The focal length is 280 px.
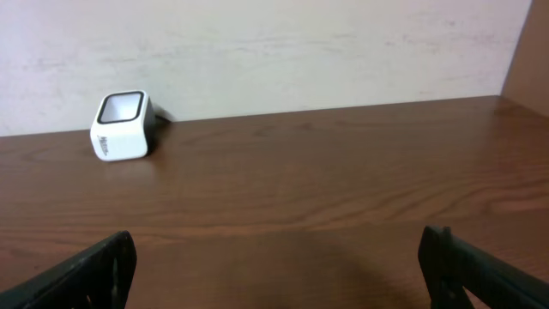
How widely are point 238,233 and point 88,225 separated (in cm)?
19.3

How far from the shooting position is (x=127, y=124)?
446 millimetres

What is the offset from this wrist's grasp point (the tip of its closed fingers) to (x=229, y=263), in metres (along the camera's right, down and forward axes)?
(-0.043, 0.076, 0.186)

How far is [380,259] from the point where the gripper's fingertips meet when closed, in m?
0.216

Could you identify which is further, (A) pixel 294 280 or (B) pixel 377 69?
(B) pixel 377 69

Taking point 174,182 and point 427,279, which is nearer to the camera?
point 427,279

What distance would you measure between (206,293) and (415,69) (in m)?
0.550

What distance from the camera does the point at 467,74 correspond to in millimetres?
566

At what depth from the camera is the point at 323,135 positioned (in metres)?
0.495

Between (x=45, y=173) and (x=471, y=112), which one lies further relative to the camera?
(x=471, y=112)

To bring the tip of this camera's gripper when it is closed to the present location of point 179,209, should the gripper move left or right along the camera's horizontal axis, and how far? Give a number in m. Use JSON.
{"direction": "left", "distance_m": 0.119}

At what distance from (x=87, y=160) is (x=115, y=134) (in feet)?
0.304

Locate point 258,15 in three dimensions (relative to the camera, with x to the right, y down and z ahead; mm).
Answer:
(-24, -247, 496)

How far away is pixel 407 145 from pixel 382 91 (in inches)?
6.89

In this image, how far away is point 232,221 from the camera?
331 mm

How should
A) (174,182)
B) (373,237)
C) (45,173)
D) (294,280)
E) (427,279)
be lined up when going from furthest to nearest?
(45,173) → (174,182) → (373,237) → (294,280) → (427,279)

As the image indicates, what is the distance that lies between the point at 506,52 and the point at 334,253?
0.569m

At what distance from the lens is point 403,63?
1.803 feet

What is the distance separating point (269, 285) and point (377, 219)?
143mm

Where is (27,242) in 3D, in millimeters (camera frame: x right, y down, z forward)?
(-291, 106, 327)

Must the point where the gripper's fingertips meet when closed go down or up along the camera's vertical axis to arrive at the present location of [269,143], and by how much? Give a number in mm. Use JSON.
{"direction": "up", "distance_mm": 52}

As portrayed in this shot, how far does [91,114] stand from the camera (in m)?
0.578

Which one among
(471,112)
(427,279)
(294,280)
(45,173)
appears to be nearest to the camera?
(427,279)

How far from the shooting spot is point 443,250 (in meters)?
0.082

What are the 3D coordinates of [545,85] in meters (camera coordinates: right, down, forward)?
(0.496, -0.123, 0.501)

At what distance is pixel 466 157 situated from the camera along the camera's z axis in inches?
15.94

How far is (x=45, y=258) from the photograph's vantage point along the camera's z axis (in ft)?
0.999
